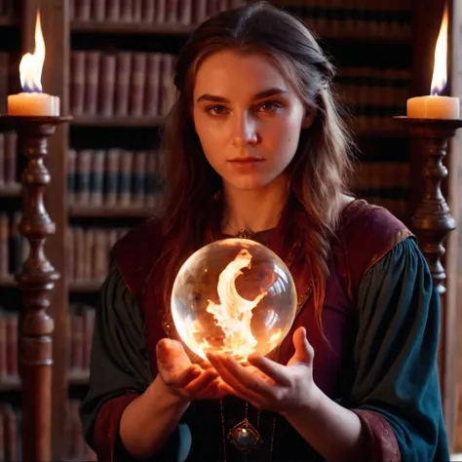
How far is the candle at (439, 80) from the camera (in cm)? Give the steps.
Endpoints: (446, 7), (445, 119)
Physical size ≈ 15.7 cm
Size in pixels = √((446 - 445)² + (119 - 7)²) = 112 px
Focal length ≈ 1320 px
Distance from the camera = focal length × physical size / size in pixels = 1320 × 15.7 / 112 = 185.0 cm
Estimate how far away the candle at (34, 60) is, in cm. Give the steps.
Endpoints: (38, 10), (38, 115)
Physical size ≈ 14.7 cm
Size in pixels = 115 - 10 = 105 px
Distance from the camera = focal length × physical size / size in pixels = 1320 × 14.7 / 105 = 184.8 cm
